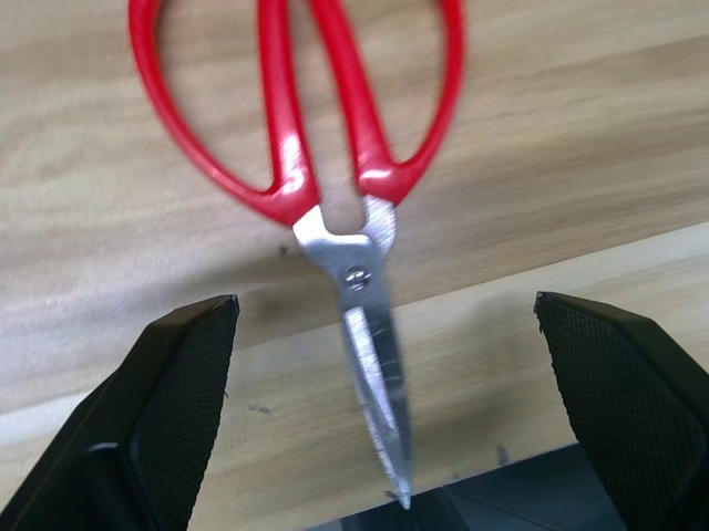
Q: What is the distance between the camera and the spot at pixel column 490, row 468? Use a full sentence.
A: The camera sees the spot at pixel column 490, row 468 at a depth of 128mm.
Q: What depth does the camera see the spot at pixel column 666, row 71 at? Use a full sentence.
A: Looking through the camera, the spot at pixel column 666, row 71 is about 132mm away.
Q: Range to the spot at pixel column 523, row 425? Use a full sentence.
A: The spot at pixel column 523, row 425 is at a depth of 128mm.
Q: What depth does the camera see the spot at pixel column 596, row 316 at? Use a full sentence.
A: The spot at pixel column 596, row 316 has a depth from the camera of 80mm.
